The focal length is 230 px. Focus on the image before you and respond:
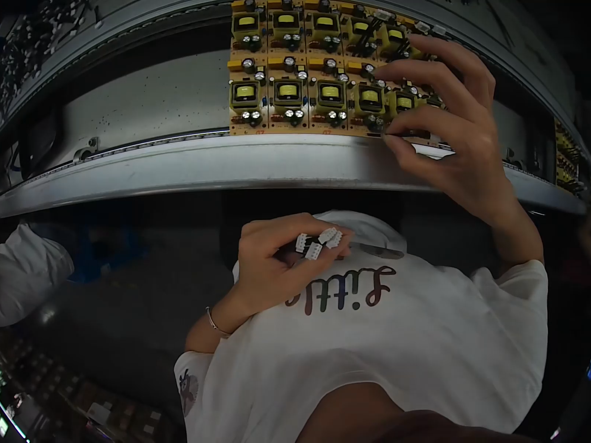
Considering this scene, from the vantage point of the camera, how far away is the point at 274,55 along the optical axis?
0.558 ft

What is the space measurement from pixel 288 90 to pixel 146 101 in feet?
0.83

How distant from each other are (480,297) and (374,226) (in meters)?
0.22

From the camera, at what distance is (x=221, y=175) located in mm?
186

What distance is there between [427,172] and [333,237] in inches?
3.27

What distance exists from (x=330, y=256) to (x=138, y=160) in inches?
7.79

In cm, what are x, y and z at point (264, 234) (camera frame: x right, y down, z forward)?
(-2.1, 0.9, 15.5)

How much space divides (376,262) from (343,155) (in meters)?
0.12

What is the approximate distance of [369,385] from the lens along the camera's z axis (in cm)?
12.8

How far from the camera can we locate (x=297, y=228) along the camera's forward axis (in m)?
0.15

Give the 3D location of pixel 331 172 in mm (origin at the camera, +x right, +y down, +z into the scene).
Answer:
(31, -42, 193)

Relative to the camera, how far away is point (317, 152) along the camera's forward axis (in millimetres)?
187

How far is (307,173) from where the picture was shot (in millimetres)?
191

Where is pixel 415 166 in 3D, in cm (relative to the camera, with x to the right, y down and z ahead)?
(8.6, -4.0, 14.2)

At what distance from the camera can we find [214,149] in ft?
0.59

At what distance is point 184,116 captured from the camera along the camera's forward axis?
27.0 cm

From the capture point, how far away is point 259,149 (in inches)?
7.22

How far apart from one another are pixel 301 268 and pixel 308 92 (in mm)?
152
